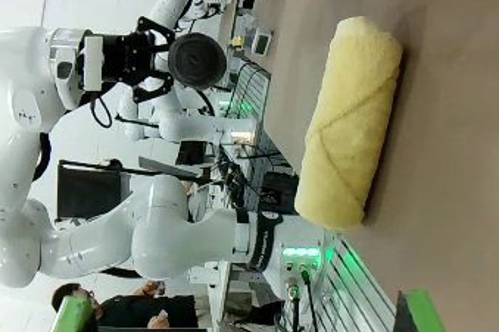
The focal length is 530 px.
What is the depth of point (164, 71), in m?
0.828
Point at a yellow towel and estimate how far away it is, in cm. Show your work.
Position in the image: (351, 119)
Edges: (323, 226), (373, 24)
Size in pixels = √((373 - 323)² + (226 - 24)²) = 208 px
Actual size ≈ 22.7 cm
Depth = focal length × actual size / size in pixels = 530 × 22.7 / 208 = 57.8 cm
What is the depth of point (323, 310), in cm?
106.7
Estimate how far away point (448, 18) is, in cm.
46.4
